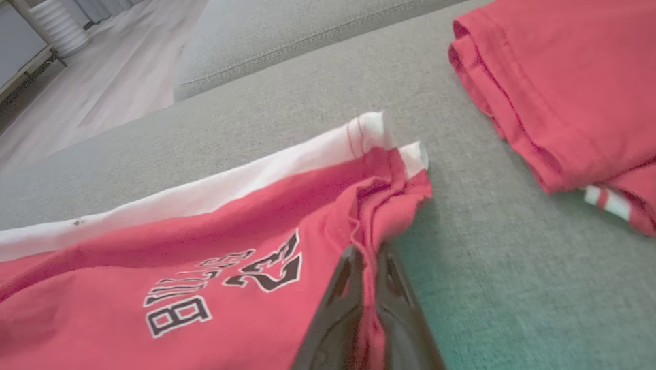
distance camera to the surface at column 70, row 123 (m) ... 1.74
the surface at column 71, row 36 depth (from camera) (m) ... 2.86
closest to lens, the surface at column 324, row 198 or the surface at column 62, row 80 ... surface at column 324, row 198
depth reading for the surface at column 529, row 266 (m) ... 0.12
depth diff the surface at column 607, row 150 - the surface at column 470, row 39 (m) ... -0.07
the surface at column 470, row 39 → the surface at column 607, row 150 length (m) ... 0.10
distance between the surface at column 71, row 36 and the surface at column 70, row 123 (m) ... 1.59
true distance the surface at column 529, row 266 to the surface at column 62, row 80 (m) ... 2.98
